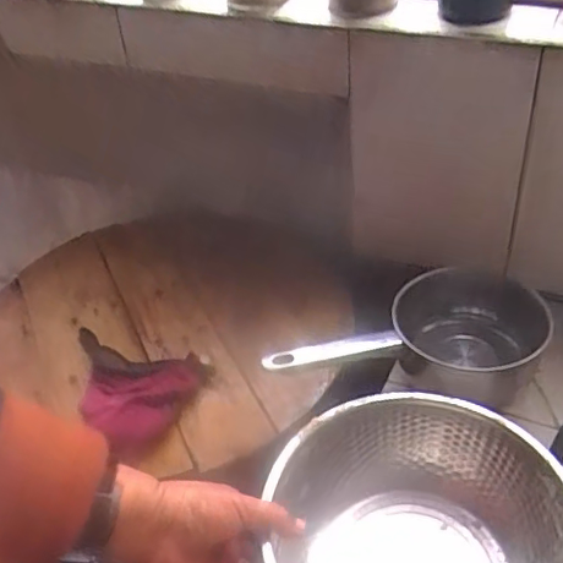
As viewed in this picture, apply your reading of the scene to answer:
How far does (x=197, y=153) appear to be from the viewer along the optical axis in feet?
3.073

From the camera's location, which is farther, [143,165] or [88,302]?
[143,165]

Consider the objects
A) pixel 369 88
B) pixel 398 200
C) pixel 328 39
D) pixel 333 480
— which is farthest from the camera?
pixel 398 200

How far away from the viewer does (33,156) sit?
1048 millimetres

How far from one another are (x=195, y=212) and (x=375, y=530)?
0.566 m

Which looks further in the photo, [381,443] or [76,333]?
[76,333]

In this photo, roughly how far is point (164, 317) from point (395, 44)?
1.326ft

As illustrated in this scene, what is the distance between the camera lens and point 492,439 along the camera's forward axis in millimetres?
593

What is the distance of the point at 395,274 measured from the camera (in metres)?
0.902

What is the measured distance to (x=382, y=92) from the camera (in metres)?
0.832

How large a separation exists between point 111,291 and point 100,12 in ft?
1.099

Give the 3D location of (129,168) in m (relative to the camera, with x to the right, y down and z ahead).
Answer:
(-0.217, -0.161, 1.000)

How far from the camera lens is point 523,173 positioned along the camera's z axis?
84.4 cm

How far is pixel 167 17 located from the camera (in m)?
0.814

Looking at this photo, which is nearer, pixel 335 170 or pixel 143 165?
pixel 335 170

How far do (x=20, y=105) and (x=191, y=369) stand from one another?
498mm

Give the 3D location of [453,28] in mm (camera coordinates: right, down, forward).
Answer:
(175, -256, 698)

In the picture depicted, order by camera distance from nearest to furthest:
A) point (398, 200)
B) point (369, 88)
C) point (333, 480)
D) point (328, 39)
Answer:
point (333, 480)
point (328, 39)
point (369, 88)
point (398, 200)

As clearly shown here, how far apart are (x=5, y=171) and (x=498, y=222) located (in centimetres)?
74.1

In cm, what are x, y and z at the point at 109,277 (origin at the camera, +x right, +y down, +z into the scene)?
(-21.6, -0.5, 87.9)

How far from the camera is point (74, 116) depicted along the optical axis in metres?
0.964

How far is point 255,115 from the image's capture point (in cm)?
85.5

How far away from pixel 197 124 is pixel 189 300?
0.763ft
